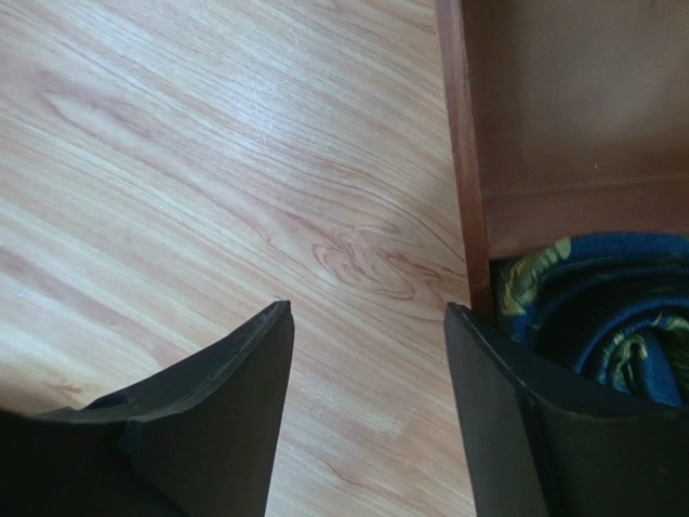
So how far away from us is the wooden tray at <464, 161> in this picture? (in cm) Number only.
12.4
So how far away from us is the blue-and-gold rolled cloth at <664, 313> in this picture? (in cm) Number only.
11.7
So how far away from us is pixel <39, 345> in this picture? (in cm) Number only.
25.7
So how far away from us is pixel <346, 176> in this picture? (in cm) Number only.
18.2
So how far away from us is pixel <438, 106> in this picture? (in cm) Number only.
16.4
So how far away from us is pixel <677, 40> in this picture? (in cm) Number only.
13.7
